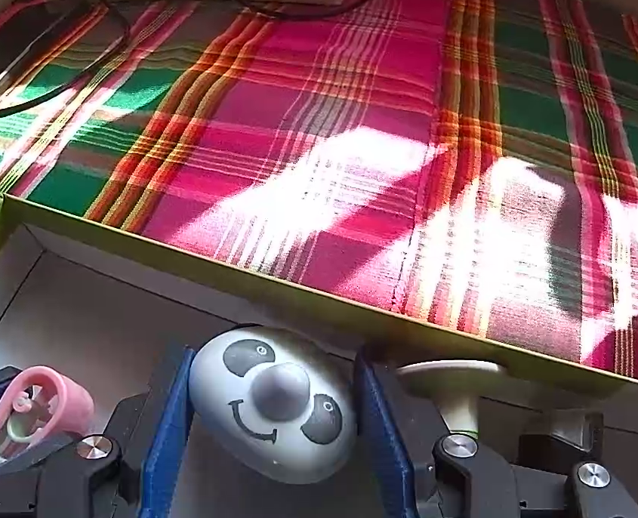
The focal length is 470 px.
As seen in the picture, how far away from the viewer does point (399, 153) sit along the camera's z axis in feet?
0.62

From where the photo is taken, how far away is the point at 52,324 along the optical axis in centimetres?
14.5

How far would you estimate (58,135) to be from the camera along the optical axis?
0.20 m

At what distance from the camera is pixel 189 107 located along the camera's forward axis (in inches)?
8.09

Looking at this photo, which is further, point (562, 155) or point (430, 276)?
point (562, 155)

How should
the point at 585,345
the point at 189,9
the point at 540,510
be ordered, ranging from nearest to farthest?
the point at 540,510
the point at 585,345
the point at 189,9

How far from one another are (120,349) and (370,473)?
0.289 ft

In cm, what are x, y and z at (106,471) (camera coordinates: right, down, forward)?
(-3.7, 3.9, 7.1)

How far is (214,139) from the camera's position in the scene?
0.637 ft

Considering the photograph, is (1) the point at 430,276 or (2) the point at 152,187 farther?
(2) the point at 152,187

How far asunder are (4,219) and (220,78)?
12.9cm

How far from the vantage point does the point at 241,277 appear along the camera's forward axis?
0.12m

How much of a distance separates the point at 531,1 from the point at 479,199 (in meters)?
0.22

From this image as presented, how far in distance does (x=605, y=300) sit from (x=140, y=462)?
0.529 ft

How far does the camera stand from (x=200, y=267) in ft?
0.41

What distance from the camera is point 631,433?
119mm

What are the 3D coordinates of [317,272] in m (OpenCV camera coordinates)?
(0.000, 0.005, 0.159)

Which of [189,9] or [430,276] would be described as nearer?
[430,276]

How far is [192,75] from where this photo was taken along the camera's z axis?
220 millimetres

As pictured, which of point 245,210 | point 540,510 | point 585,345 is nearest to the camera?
point 540,510

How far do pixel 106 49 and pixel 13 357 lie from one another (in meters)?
0.20

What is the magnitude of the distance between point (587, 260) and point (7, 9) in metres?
0.49

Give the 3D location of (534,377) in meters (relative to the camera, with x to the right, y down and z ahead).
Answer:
(0.057, 0.031, 0.110)
